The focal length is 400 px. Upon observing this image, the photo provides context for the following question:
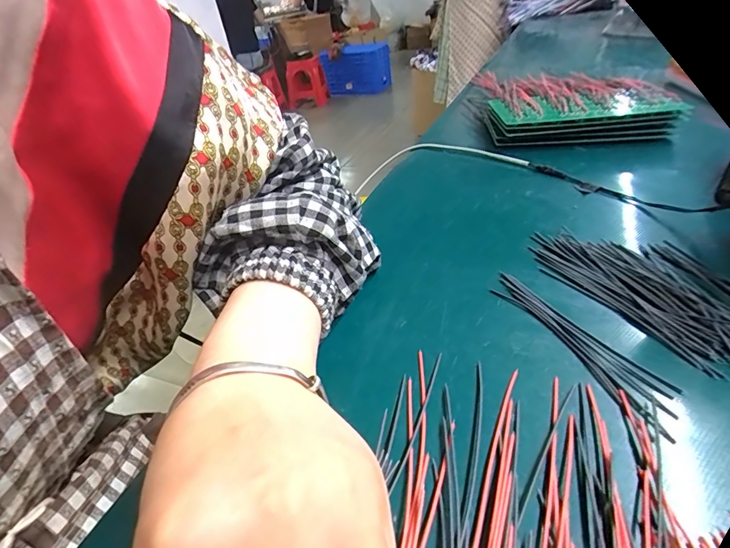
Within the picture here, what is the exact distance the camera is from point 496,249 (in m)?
0.304

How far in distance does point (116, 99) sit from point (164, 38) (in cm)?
4.6

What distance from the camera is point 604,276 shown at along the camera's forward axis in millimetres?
264

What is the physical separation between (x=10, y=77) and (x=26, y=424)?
13.9cm

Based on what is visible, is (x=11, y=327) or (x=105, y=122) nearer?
(x=11, y=327)

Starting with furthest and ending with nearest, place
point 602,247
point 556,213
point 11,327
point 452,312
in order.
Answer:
point 556,213, point 602,247, point 452,312, point 11,327

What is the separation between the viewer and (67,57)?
0.546 ft

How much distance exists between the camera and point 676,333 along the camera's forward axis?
22.3cm

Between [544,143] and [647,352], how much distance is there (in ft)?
0.957

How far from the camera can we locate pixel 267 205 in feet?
0.721

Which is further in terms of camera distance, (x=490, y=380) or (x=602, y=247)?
(x=602, y=247)

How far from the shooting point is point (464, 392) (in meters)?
0.210

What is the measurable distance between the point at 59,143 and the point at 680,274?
356mm

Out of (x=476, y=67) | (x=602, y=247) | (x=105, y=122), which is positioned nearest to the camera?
(x=105, y=122)

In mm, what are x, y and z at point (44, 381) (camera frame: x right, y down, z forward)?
(-138, 46, 173)

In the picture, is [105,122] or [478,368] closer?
[105,122]

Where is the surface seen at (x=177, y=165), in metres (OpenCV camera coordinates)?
(-0.091, -0.052, 0.193)

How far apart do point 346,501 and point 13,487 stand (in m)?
0.153

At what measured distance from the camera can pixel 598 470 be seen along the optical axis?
0.562ft

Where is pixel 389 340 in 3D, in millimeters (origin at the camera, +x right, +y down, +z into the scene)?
(15, 41, 245)

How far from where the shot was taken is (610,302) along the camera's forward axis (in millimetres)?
249

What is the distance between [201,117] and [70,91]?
53 mm

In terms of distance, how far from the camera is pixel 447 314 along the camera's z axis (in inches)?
10.11
